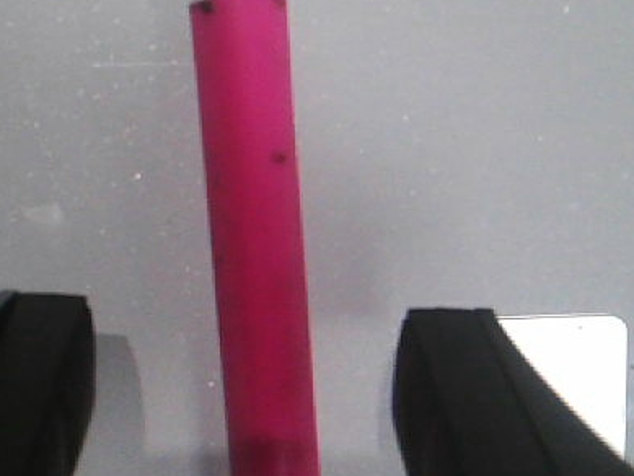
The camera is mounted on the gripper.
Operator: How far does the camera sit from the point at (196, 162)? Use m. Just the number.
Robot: 0.139
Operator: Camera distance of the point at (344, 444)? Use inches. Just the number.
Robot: 5.9
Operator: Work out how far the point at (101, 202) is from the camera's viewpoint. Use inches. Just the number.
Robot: 5.4
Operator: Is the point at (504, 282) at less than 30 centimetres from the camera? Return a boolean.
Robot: True
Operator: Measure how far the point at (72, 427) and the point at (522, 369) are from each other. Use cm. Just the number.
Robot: 5.7
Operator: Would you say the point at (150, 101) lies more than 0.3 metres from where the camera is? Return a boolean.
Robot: False
